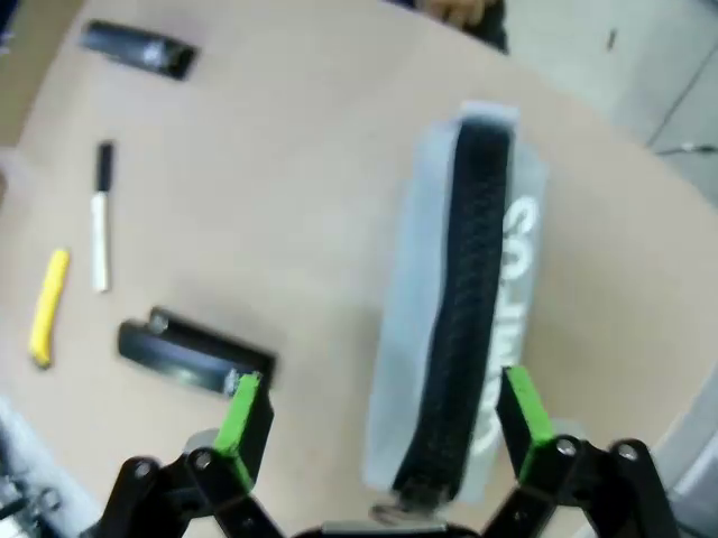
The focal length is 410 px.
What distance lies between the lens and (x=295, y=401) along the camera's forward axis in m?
0.291

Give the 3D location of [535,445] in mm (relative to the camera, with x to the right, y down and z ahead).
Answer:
(44, 42, 90)

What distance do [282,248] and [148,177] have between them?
0.473 feet

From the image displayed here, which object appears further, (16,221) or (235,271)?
(16,221)

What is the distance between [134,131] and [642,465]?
40.3cm

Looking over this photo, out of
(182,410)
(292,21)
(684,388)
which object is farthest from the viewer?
(182,410)

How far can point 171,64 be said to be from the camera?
0.912 ft

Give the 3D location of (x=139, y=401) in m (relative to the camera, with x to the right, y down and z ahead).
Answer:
(-0.205, 0.116, 0.330)

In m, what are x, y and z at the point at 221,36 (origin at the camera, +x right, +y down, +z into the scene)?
(-0.116, -0.203, 0.288)

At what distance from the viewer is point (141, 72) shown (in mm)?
310

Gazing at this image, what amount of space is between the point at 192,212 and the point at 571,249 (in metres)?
0.279

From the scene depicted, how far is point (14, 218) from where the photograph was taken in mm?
370

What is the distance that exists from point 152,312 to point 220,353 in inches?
3.67

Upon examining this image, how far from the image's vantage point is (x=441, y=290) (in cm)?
17.4

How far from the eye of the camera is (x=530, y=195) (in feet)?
0.707

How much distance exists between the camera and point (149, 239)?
31.4cm

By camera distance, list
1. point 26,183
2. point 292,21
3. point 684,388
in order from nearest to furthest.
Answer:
point 684,388 < point 292,21 < point 26,183

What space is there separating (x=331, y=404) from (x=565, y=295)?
0.179m

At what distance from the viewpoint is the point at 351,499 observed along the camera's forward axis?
0.942 ft

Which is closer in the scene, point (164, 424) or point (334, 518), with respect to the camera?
point (334, 518)

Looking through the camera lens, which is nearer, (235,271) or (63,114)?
(235,271)

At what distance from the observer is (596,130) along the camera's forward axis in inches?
9.05

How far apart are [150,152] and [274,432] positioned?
0.838 ft
